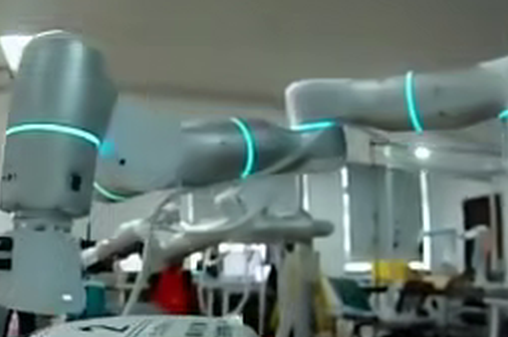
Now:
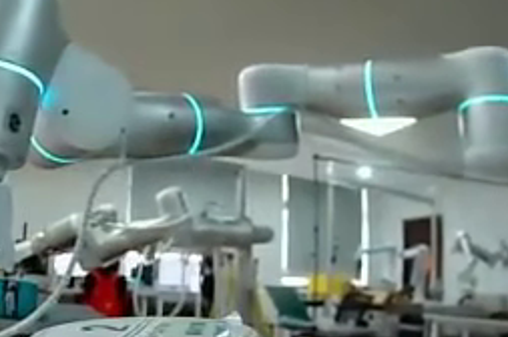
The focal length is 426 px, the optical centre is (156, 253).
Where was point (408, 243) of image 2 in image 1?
[468, 224]
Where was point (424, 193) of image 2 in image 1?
[482, 172]
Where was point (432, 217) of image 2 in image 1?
[491, 196]
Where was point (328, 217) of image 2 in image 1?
[387, 202]
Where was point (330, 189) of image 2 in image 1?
[388, 173]
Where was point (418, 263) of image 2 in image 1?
[479, 244]
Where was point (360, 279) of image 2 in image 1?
[422, 263]
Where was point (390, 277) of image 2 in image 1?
[451, 260]
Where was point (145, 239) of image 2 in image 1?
[207, 242]
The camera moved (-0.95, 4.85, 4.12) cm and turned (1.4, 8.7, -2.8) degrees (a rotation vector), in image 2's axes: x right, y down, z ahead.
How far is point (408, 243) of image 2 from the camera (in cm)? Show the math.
Match in image 1: (468, 224)
Lens distortion: too large to triangulate
Depth ≈ 462.8 cm
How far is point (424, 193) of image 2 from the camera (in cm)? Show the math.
Match in image 1: (482, 172)
Lens distortion: too large to triangulate
Depth ≈ 455.4 cm
